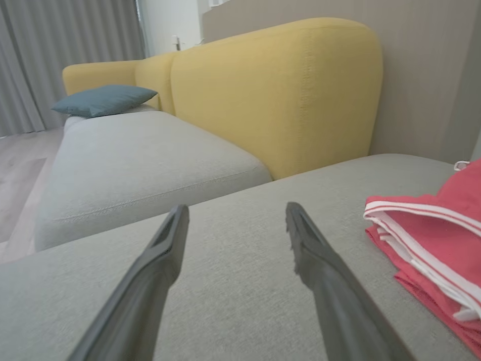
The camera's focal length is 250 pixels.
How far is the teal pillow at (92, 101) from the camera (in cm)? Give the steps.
True size ≈ 65.7 cm
Opposite edges: (52, 108), (156, 92)
Size in the image = √((156 − 52)² + (108 − 92)²) = 105 px
Distance from the camera = focal length × true size / size in the image = 250 × 65.7 / 105 = 156.4 cm
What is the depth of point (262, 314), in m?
0.211
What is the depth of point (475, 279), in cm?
19.6
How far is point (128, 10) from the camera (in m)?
2.960
